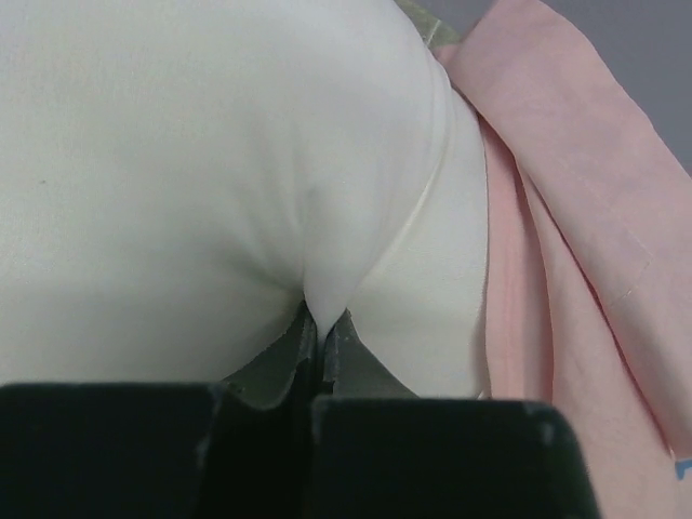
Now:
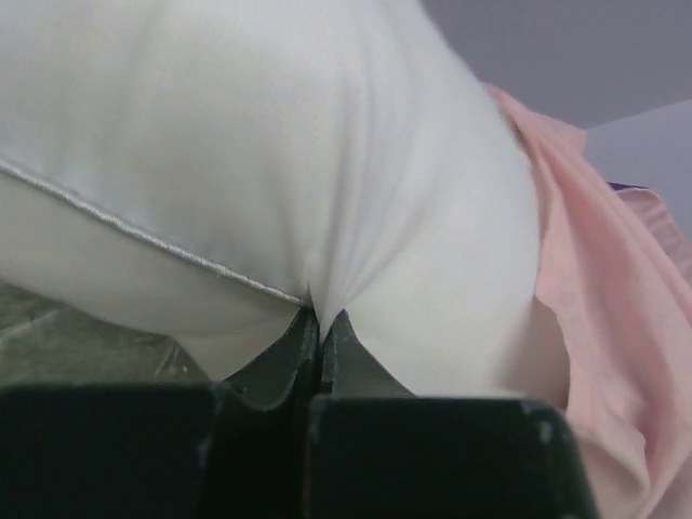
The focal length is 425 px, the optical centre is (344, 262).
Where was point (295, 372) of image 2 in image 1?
on the gripper
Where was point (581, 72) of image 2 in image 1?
out of view
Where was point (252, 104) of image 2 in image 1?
hidden
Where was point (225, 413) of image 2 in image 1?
on the gripper
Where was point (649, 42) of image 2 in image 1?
out of view
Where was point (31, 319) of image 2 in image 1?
hidden
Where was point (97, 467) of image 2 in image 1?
on the gripper
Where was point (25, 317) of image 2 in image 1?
hidden
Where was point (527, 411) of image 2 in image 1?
on the gripper
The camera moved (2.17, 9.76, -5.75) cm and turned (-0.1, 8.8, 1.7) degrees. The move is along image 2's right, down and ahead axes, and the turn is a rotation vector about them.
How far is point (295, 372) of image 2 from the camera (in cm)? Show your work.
In image 1: it moves with the camera, so can't triangulate
Depth ≈ 8.6 cm
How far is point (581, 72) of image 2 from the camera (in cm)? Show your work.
In image 1: out of view, so can't triangulate
Depth ≈ 62.9 cm
